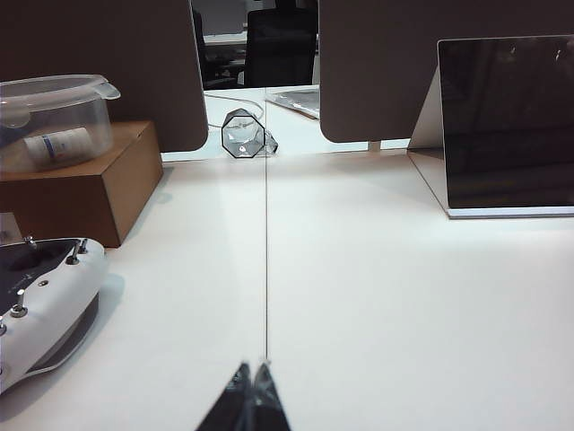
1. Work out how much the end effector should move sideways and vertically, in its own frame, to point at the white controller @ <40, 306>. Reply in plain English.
You'd move 7 inches to the left and 5 inches down.
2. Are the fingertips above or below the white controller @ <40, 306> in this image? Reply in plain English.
The fingertips appear below the white controller @ <40, 306> in the image.
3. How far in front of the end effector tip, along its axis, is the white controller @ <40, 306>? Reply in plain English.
About 6 inches, forward only.
